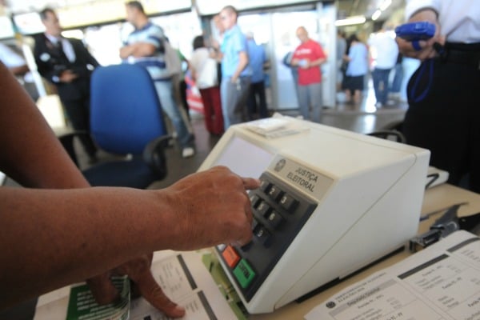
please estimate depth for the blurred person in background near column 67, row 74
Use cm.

Estimated at 271 centimeters.

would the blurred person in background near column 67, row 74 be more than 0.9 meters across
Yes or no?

no

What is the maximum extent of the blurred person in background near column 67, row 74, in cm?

I'd put the blurred person in background near column 67, row 74 at 130 centimeters.

